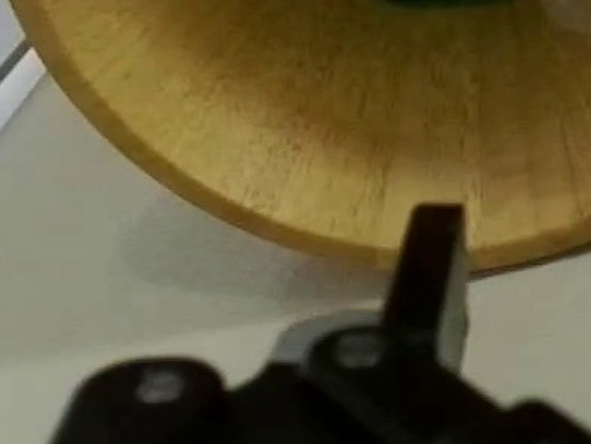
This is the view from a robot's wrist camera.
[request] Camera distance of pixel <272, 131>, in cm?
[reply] ~53.1 cm
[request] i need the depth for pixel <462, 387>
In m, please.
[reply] ~0.109 m
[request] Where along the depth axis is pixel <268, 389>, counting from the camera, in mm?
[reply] ~122 mm
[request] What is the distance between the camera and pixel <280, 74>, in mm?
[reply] ~542 mm
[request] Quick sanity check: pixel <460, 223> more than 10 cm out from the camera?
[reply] yep
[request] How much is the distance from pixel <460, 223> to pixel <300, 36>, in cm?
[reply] ~41.3 cm
